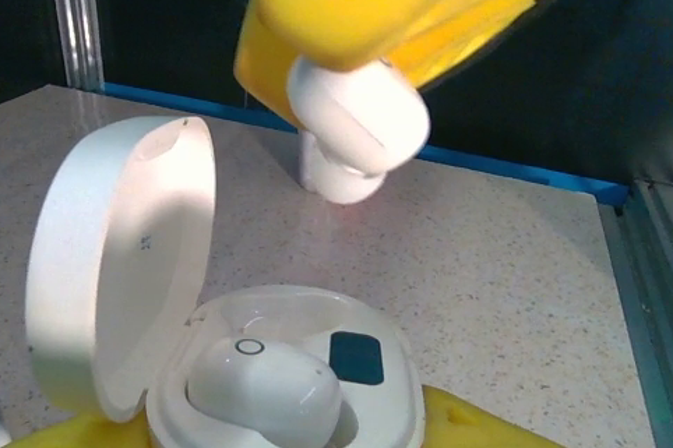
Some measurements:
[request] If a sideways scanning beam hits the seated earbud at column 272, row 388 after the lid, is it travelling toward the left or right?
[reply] right
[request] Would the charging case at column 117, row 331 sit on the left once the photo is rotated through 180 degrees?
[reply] no
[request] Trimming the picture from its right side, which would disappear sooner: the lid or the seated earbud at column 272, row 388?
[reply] the seated earbud
